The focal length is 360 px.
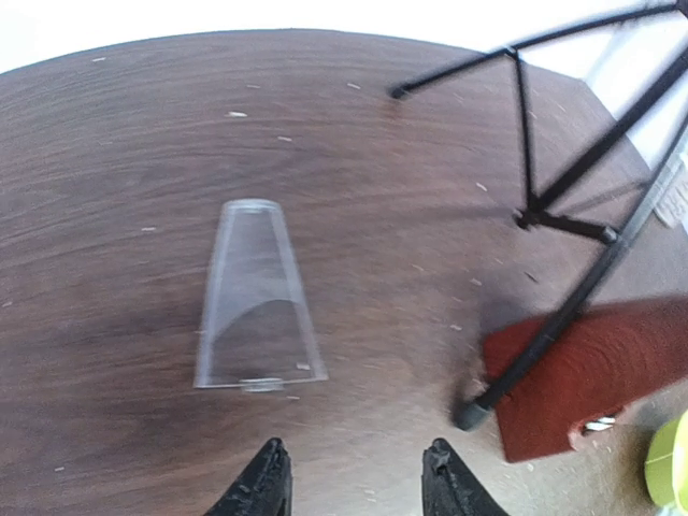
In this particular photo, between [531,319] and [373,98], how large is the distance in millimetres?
282

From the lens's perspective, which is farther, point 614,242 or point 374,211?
point 374,211

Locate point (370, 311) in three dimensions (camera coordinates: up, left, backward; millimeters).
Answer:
(-30, -13, -259)

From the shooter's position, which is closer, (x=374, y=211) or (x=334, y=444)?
(x=334, y=444)

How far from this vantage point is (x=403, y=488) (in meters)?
0.208

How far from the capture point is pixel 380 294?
0.267 meters

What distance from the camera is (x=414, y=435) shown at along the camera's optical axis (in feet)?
0.743

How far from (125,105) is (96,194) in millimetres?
111

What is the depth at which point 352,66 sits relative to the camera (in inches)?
15.38

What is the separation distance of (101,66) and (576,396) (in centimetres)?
54.0

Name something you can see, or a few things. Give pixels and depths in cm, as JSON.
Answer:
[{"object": "tripod legs", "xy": [559, 323], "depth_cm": 18.9}]

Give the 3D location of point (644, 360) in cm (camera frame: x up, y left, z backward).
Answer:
(-4.9, -15.4, -14.5)

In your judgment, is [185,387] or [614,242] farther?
[185,387]

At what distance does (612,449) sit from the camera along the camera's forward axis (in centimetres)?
25.7

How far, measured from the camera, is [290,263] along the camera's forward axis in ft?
0.852

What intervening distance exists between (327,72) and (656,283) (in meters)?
0.513

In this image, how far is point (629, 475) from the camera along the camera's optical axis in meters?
0.248

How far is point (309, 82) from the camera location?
35.7 cm
